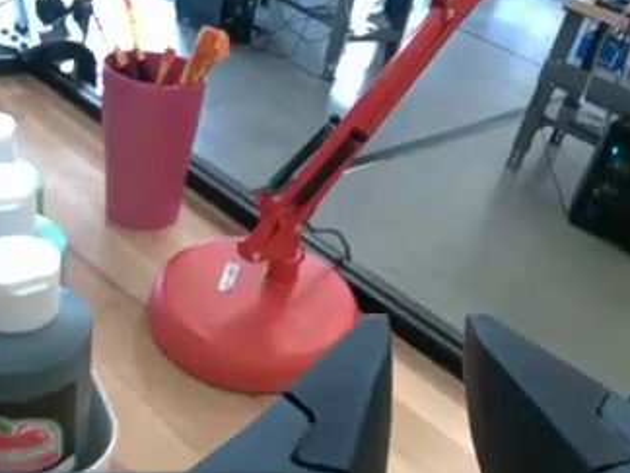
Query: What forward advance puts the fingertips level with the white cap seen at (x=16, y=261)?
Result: around 0.097 m
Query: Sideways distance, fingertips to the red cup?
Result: 0.183 m left
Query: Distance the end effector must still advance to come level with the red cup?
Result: around 0.372 m
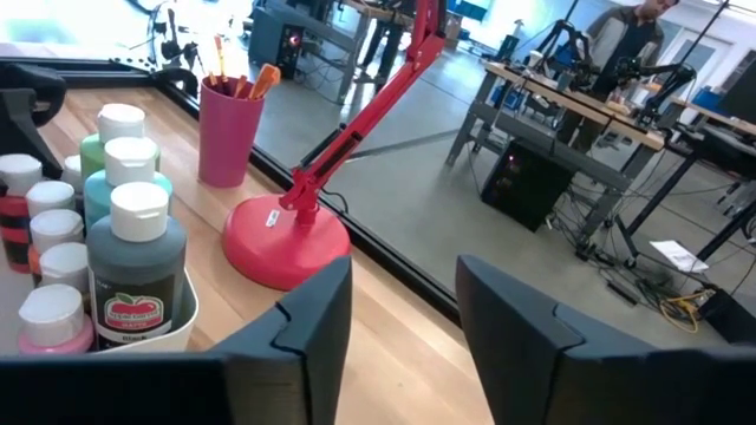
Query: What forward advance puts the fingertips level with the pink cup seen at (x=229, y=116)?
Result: around 0.373 m
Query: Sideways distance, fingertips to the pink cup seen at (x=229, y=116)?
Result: 0.187 m left
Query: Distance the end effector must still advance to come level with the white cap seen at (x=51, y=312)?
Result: around 0.075 m
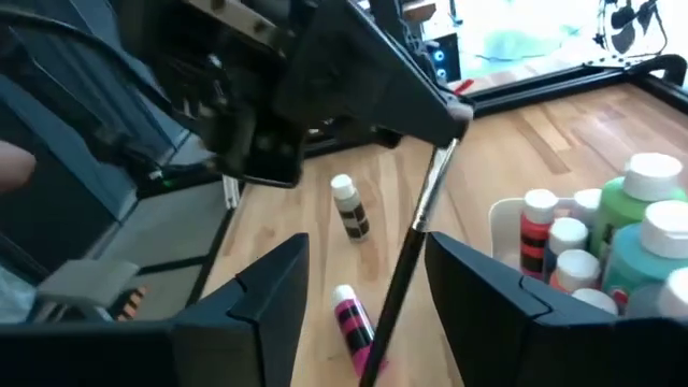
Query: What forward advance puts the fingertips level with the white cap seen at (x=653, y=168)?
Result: around 0.124 m
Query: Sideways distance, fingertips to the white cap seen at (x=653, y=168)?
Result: 0.195 m right
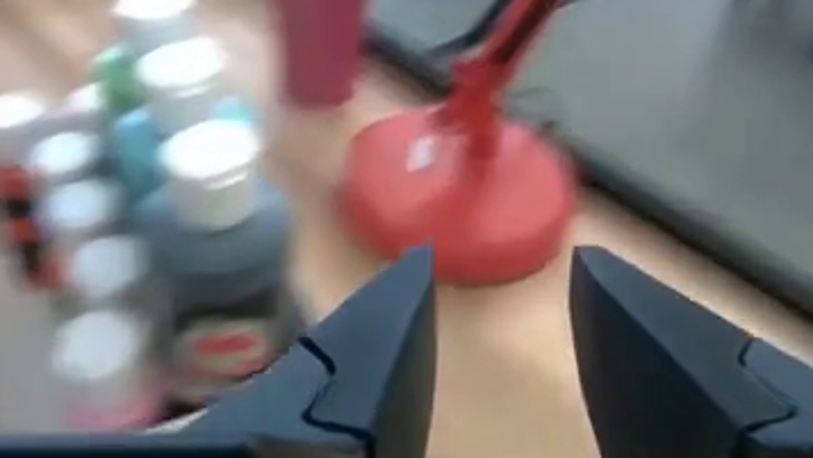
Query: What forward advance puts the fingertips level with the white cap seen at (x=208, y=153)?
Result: around 0.114 m
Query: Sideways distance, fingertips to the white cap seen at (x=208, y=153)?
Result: 0.084 m left
